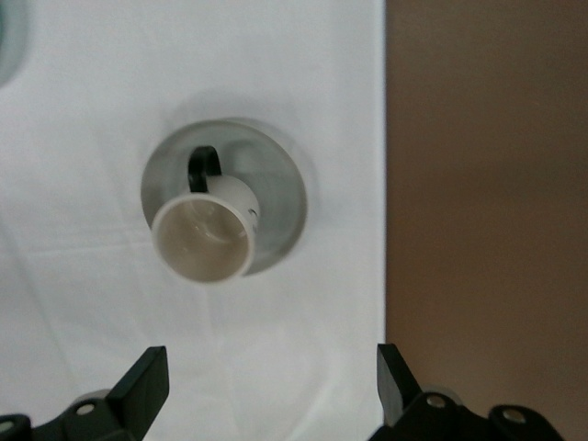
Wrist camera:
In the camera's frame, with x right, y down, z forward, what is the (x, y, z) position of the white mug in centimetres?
(-10.4, 0.8, 40.6)
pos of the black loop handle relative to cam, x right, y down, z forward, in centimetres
(-8.3, -5.1, 31.7)
